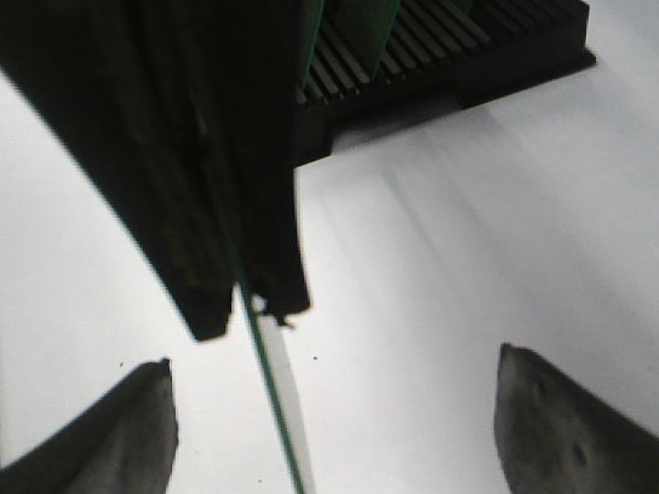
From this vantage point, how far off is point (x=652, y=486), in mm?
70

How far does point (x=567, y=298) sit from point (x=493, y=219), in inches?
2.2

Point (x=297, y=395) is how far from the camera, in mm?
269

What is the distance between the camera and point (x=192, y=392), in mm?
273

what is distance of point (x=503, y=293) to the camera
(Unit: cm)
29.1

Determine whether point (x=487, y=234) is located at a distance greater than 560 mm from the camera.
Nope

